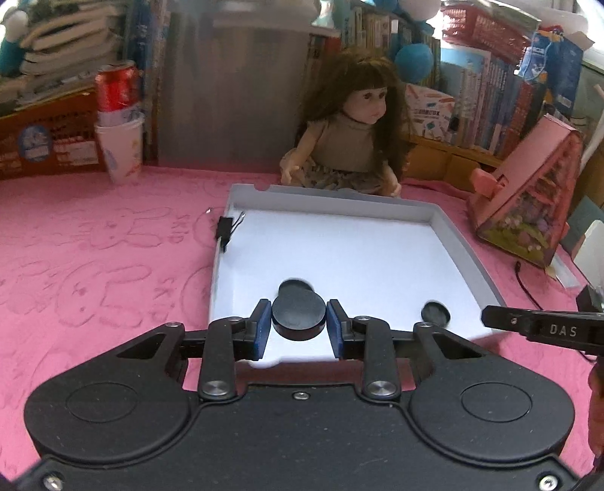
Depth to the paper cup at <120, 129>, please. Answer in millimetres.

314 millimetres

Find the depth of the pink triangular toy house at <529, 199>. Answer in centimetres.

34.8 centimetres

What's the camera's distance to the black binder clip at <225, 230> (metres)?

0.268 metres

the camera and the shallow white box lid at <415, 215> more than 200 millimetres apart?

yes

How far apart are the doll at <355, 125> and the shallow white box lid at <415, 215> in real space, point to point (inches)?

6.3 inches

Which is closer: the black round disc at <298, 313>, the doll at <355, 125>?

the black round disc

